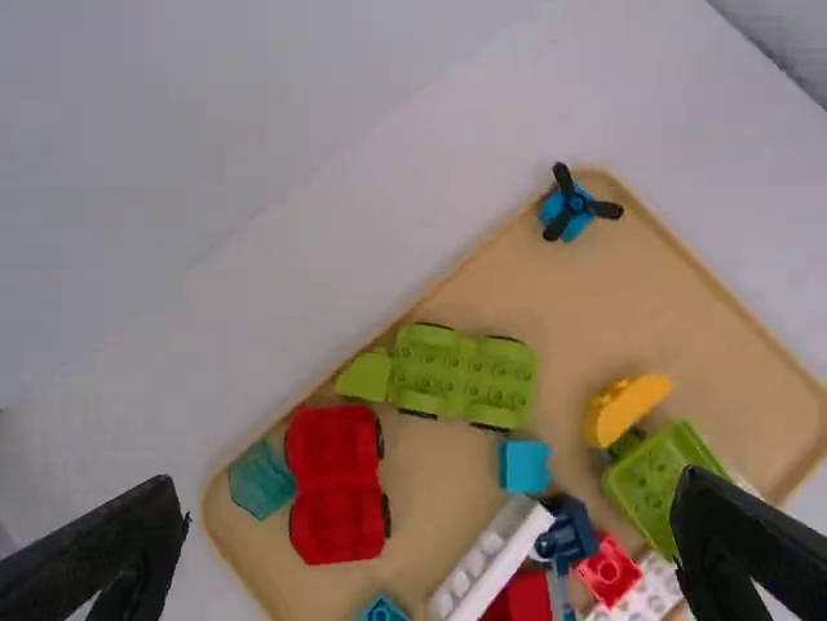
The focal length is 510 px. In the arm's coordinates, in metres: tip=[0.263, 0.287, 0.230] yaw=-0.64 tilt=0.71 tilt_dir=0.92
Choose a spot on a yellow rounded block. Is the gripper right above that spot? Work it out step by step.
Yellow rounded block: at (627, 408)
Where the gripper would land: (423, 462)
Error right in the image ≈ 0.132 m
Error up in the image ≈ 0.034 m
Image right, in the arm's axes = (cos(yaw), sin(yaw)) = (cos(-0.64), sin(-0.64)) = (0.802, -0.597)
Image up, in the arm's axes = (-sin(yaw), cos(yaw)) = (0.597, 0.802)
Move = error right * image right + error up * image up = 0.132 * (0.802, -0.597) + 0.034 * (0.597, 0.802) = (0.126, -0.052) m
Goal = tip + move = (0.263, 0.287) + (0.126, -0.052) = (0.389, 0.235) m
Distance to move = sqrt(0.126^2 + (-0.052)^2) = 0.136 m
Lined up (within 0.02 m)? 0.136 >= 0.02, so no
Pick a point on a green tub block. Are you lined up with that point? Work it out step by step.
Green tub block: at (662, 476)
Where the gripper would land: (423, 462)
Error right in the image ≈ 0.153 m
Error up in the image ≈ -0.010 m
Image right, in the arm's axes = (cos(yaw), sin(yaw)) = (cos(-0.64), sin(-0.64)) = (0.802, -0.597)
Image up, in the arm's axes = (-sin(yaw), cos(yaw)) = (0.597, 0.802)
Move = error right * image right + error up * image up = 0.153 * (0.802, -0.597) + (-0.010) * (0.597, 0.802) = (0.117, -0.099) m
Goal = tip + move = (0.263, 0.287) + (0.117, -0.099) = (0.380, 0.188) m
Distance to move = sqrt(0.117^2 + (-0.099)^2) = 0.153 m
Lined up (within 0.02 m)? 0.153 >= 0.02, so no
